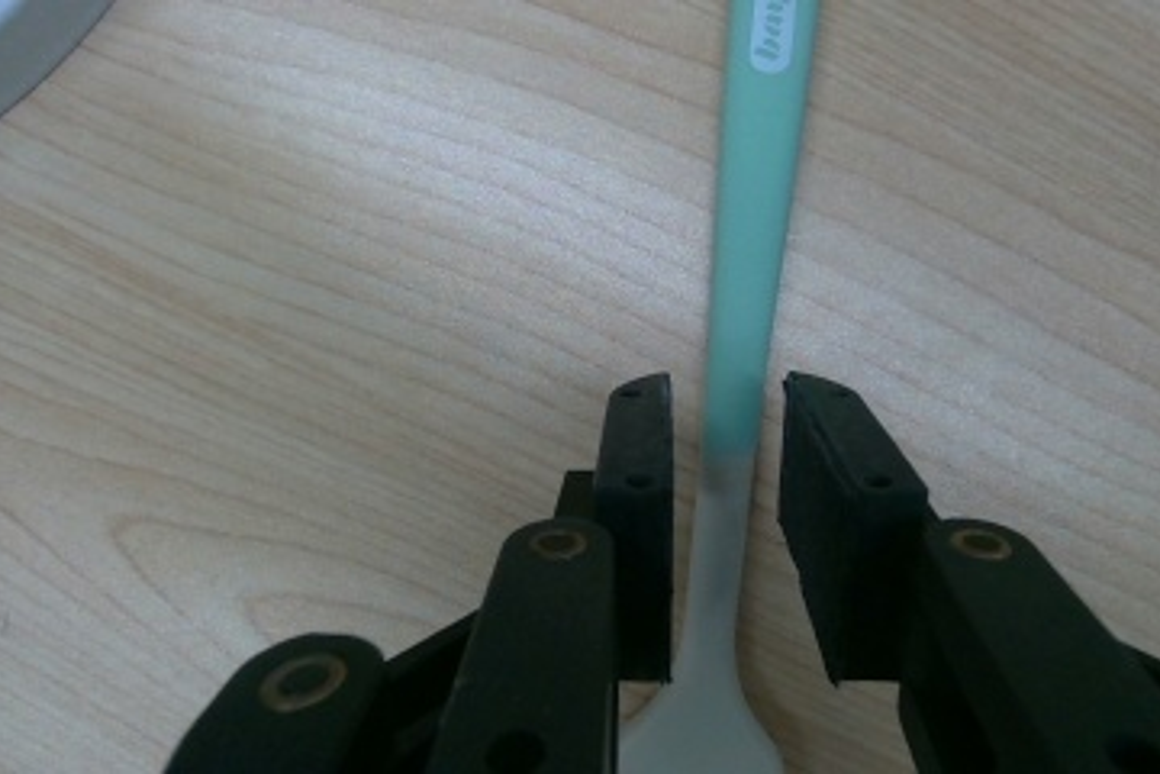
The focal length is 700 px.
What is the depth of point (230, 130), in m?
0.127
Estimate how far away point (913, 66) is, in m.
0.124
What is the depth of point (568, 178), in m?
0.126
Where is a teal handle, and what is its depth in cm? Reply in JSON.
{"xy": [749, 188], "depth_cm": 12.0}
